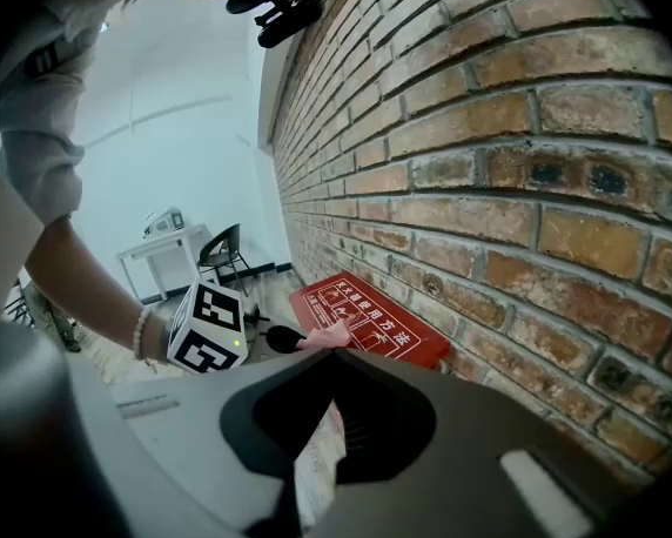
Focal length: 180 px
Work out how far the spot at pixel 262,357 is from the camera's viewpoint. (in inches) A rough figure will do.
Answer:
approx. 7 inches
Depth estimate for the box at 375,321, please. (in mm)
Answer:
approx. 330 millimetres
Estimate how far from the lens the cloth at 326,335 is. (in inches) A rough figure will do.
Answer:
approx. 9 inches
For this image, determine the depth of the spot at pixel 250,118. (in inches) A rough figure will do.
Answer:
approx. 59 inches
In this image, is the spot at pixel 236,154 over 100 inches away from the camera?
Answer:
no
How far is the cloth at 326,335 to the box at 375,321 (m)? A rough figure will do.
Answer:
approx. 0.13 metres
